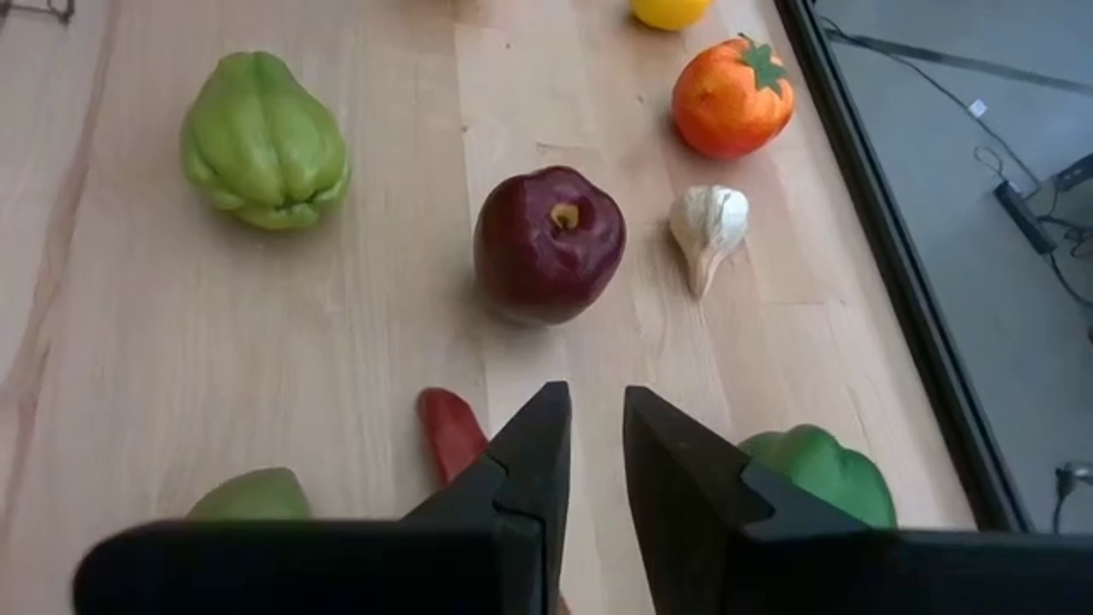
Which border of the frame, right or left, lies furthest from the tomato-like orange fruit near [735, 91]?
Left
Imagine a barrier running down the left edge of the frame. Which would be nearer to it sideways, the dark red apple or the tomato-like orange fruit near [735, 91]?
The dark red apple
If the green pepper near [803, 451] should be pushed toward the dark red apple, do the fingers go on its right or left side in the camera image?
Right
To make the tomato-like orange fruit near [735, 91] as far from the camera as the dark red apple, which way would the tomato-like orange fruit near [735, 91] need to move, away from the camera or toward the camera?
Toward the camera
A rope from the camera is just long enough to reach the tomato-like orange fruit near [735, 91]. Would it reach the dark red apple too?
Yes
